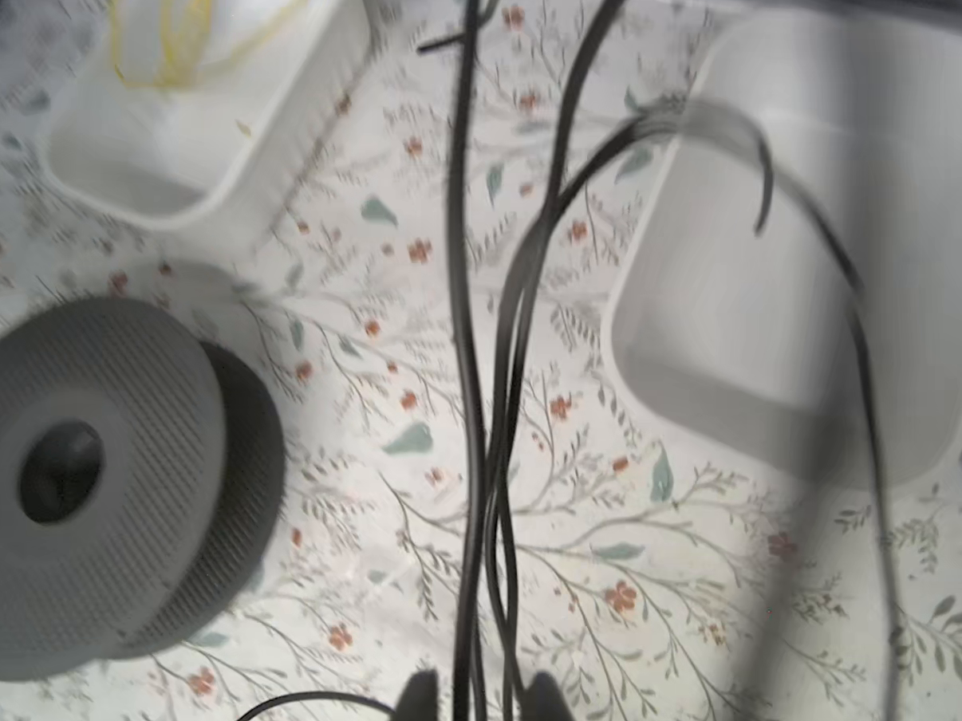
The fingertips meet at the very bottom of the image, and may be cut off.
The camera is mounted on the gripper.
How far are the pincers' tips from the grey perforated spool near (61, 478)? 32.5cm.
